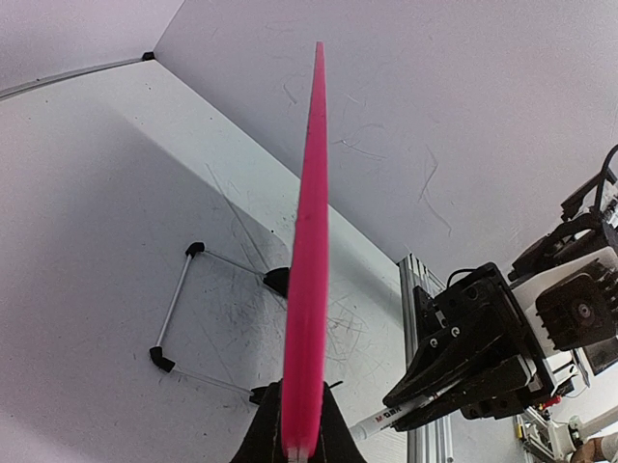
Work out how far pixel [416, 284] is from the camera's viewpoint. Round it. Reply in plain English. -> 68 cm from the camera.
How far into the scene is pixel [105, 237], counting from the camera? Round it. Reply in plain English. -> About 29 cm.
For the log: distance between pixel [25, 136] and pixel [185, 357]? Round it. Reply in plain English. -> Around 30 cm, point to point.
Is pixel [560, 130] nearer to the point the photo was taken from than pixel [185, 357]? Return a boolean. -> false
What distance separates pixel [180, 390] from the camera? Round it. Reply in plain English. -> It's about 25 cm away.
